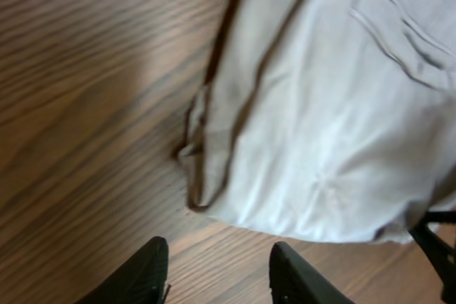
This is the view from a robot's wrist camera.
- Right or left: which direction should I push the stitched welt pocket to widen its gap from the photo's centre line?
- right
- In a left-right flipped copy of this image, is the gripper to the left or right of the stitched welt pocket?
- right
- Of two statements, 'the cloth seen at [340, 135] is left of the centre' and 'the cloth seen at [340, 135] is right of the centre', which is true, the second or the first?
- the second
